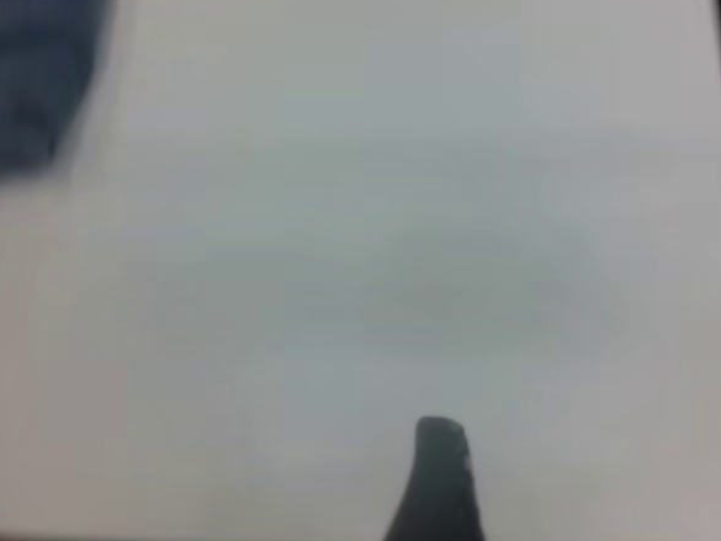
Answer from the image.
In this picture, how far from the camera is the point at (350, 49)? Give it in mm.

479 mm.

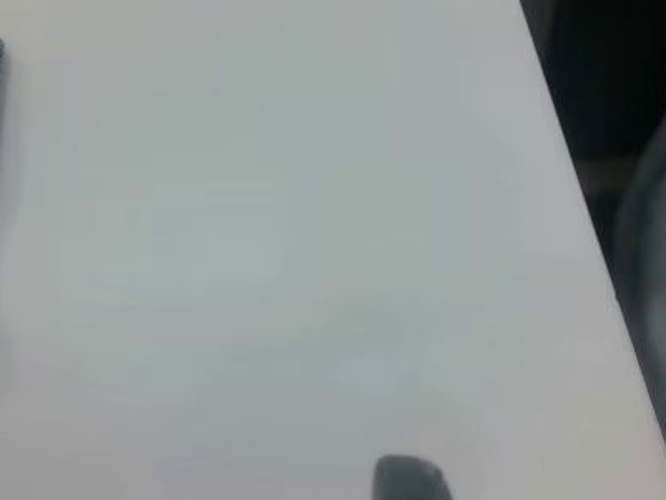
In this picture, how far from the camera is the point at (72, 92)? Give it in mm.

536 mm.

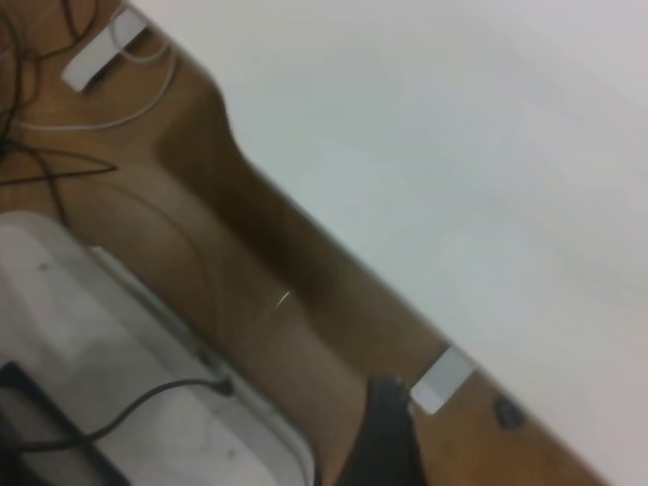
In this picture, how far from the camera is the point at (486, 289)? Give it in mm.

361 mm.

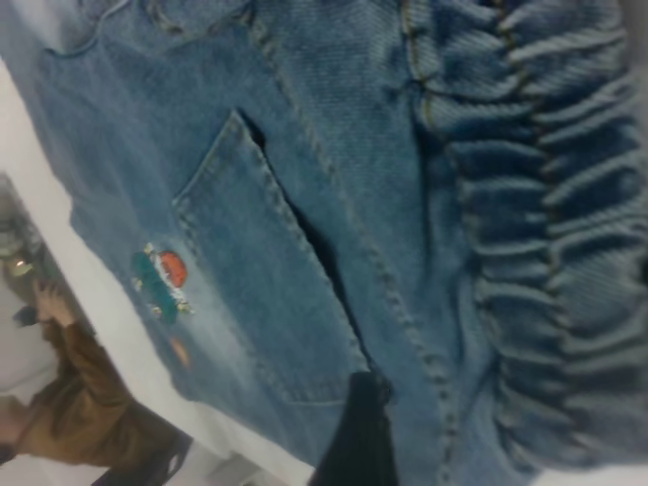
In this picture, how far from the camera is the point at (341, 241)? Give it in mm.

208 mm.

